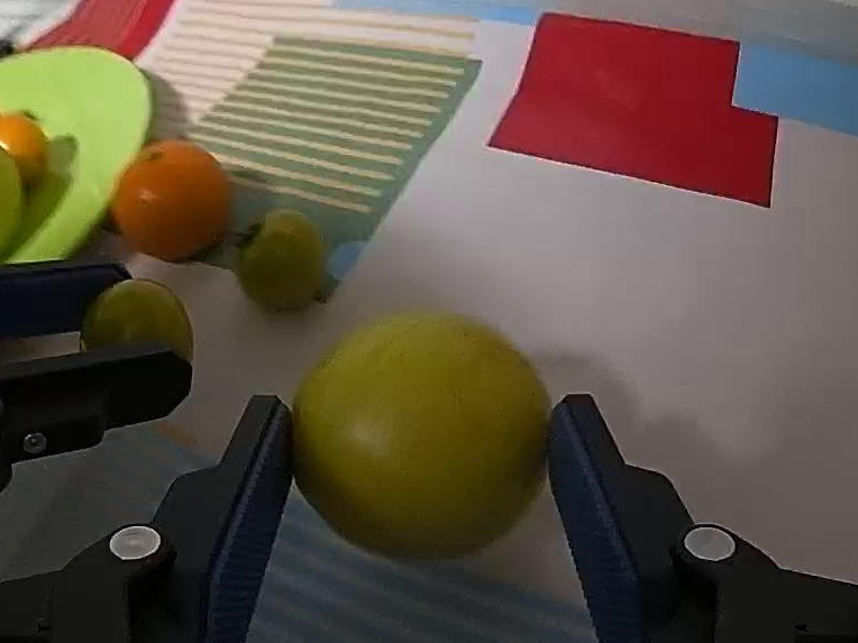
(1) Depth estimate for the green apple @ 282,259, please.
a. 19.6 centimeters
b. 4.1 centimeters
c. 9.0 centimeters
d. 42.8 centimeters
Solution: a.
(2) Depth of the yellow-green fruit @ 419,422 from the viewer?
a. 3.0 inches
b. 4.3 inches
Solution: b.
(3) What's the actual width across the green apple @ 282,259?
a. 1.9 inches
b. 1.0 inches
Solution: b.
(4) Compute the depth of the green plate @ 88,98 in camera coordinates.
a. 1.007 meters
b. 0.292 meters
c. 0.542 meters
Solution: b.
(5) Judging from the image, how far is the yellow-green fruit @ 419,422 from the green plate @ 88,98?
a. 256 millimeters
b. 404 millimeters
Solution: a.
